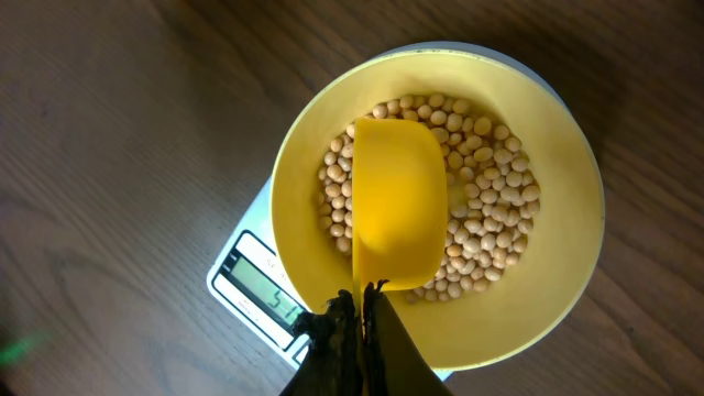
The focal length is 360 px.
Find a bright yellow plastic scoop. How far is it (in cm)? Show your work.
Position in the image: (399, 185)
Opposite edges: (399, 120), (399, 289)
Size in the image = 289 - 120 = 169 px
True size ≈ 5.8 cm
Distance = focal length × true size / size in the image = 360 × 5.8 / 169 = 12.4 cm
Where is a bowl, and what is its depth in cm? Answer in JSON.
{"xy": [470, 330], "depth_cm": 14.8}
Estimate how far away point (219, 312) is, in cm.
26.0
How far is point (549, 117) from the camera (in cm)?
11.8
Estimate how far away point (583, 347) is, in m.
0.203
